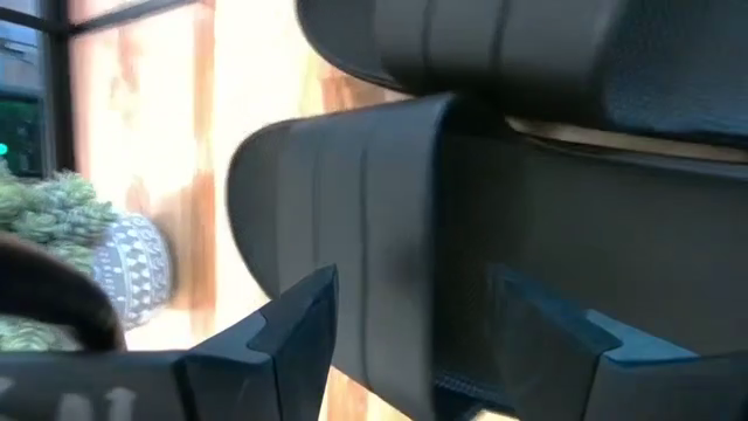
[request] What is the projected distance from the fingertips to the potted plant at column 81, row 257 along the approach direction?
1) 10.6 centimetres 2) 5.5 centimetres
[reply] 1) 10.6 centimetres
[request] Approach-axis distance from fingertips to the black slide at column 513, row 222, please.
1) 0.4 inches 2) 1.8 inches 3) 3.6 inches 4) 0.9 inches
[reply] 4) 0.9 inches
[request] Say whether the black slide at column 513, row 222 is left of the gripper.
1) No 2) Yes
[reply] 1) No
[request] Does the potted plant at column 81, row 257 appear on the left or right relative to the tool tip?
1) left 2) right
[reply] 1) left
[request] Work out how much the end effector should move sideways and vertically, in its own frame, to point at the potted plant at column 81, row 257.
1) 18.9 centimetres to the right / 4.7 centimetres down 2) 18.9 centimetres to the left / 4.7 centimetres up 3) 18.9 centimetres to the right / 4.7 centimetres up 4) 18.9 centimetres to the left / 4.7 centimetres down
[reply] 4) 18.9 centimetres to the left / 4.7 centimetres down
